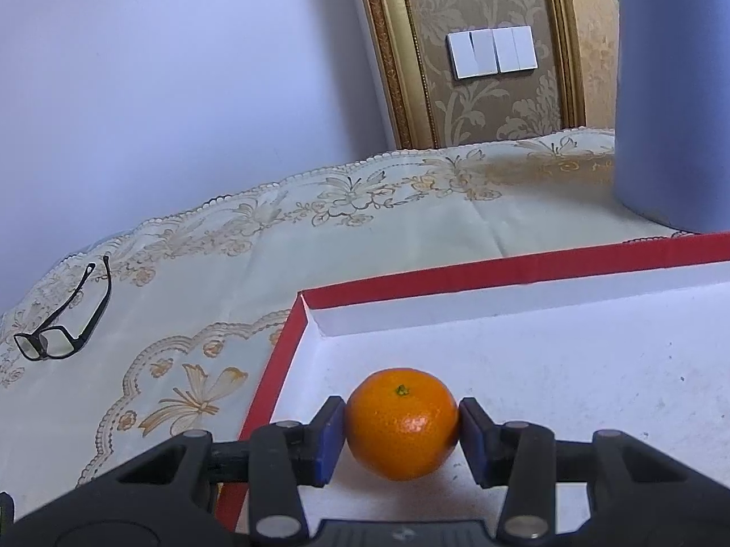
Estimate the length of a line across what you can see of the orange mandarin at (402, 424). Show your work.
Physical size: about 3.9 cm
Edge pixels: (402, 367), (402, 481)
Size in the image = 481 - 367 = 114 px
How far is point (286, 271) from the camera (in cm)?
33.4
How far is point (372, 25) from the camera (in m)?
0.61
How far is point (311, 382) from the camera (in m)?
0.23
